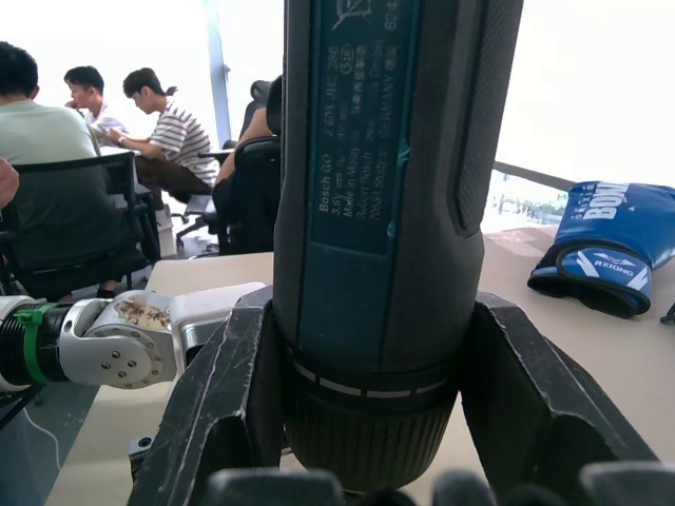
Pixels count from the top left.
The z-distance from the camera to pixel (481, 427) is 3.0 in.
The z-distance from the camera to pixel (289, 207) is 2.7 in.
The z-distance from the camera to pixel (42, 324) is 11.3 in.
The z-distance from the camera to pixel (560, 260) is 20.5 in.
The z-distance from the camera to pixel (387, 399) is 2.8 in.
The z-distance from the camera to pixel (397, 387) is 2.8 in.
